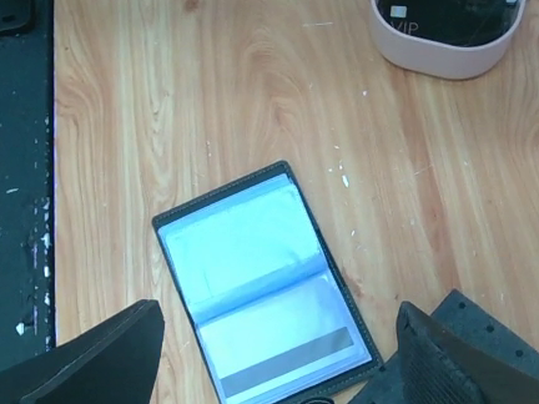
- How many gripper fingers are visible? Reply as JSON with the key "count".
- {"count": 2}
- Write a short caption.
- An open dark-edged holder with clear sleeves lies on a wood-grain table below a robot gripper.
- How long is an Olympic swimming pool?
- 50 metres
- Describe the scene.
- A wood-grain tabletop is seen from above, with an open dark-edged holder with clear plastic sleeves lying at an angle near the middle. A pale pink object with a glossy black top is at the upper right, and two dark gripper fingers reach in from the bottom corners. A dark, worn surface runs along the left side, and small white specks are scattered about.
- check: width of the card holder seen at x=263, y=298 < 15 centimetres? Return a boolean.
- True
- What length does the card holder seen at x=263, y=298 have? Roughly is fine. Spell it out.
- Fifteen centimetres.
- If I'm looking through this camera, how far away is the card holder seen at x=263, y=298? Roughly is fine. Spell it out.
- Thirty-five centimetres.
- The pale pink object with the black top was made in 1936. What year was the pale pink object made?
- 1936
